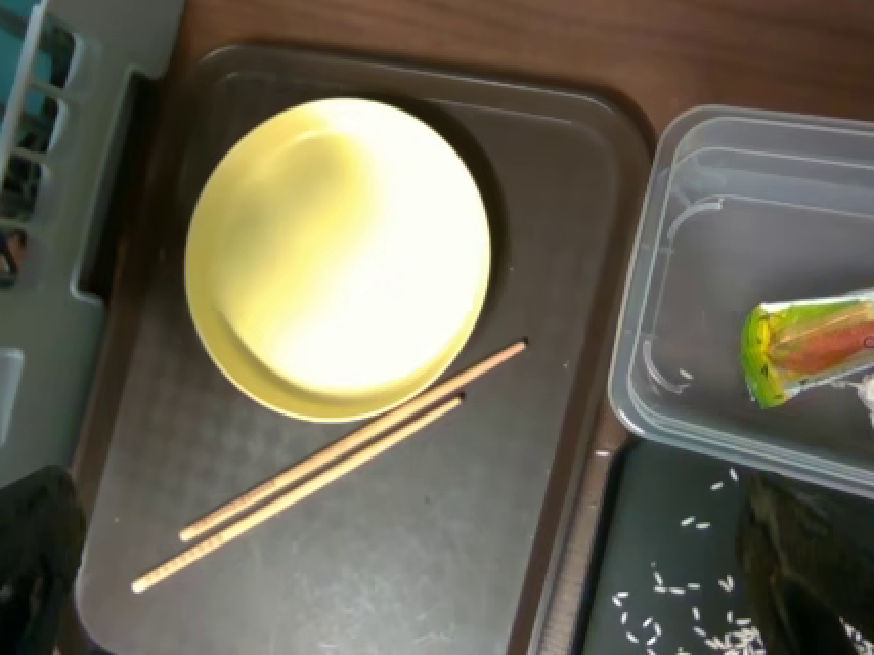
Please tell me the depth of the yellow plate @ (x=336, y=252) as seen from the camera. I need it in meters. Answer in JSON.
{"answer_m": 0.402}

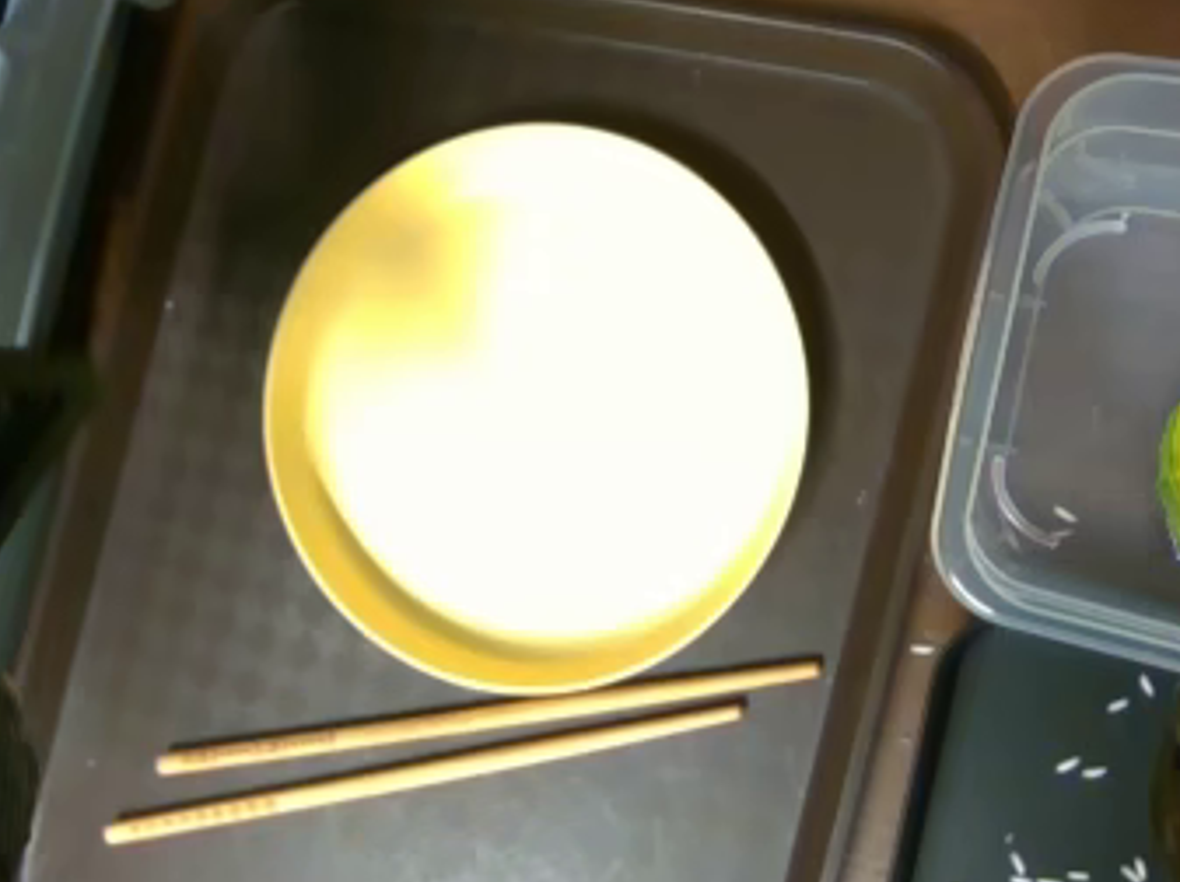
Please tell me the depth of the chopstick @ (x=561, y=747) as seen from the camera. I need it in meters. Answer in JSON.
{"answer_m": 0.379}

